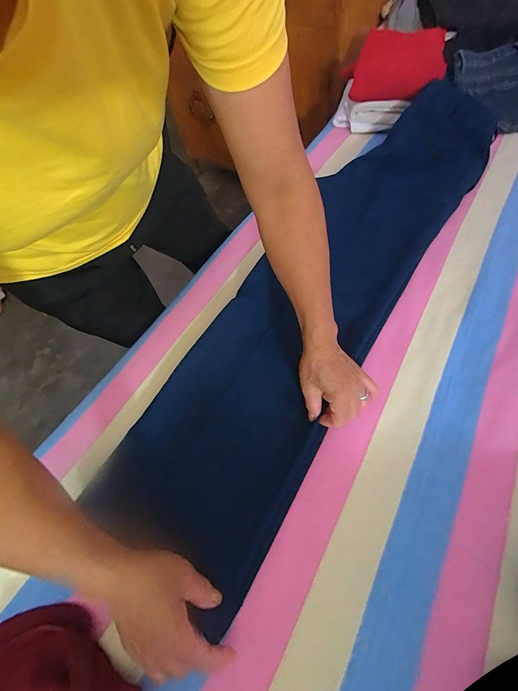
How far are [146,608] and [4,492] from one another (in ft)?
0.523

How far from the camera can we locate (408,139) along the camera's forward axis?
56.2 centimetres

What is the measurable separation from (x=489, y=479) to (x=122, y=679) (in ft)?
1.429

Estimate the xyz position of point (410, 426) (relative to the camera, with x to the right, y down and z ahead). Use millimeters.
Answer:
(206, 104, 398)

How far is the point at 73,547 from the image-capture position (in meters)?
0.273

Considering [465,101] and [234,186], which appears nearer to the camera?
[465,101]

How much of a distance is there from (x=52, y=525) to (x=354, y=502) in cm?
32.7

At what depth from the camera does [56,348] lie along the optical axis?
3.583 feet

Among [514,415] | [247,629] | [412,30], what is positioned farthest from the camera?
[412,30]

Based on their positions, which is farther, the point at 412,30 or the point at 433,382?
the point at 412,30

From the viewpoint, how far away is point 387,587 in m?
0.343

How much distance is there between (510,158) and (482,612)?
776 millimetres

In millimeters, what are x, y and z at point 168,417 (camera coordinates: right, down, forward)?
(-127, 95, 421)

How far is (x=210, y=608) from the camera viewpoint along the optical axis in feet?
1.076

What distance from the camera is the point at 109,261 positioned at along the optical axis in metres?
0.434

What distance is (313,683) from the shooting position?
0.330 meters

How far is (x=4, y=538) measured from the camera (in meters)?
0.255

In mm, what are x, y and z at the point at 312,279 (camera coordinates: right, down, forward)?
(63, -82, 324)

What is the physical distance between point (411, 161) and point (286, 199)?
452 mm

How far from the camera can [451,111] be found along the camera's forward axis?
0.561 m

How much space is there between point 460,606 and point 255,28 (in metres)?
0.553

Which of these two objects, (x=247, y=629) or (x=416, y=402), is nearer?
(x=247, y=629)

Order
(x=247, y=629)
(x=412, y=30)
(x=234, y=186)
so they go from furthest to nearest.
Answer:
(x=234, y=186) > (x=412, y=30) > (x=247, y=629)
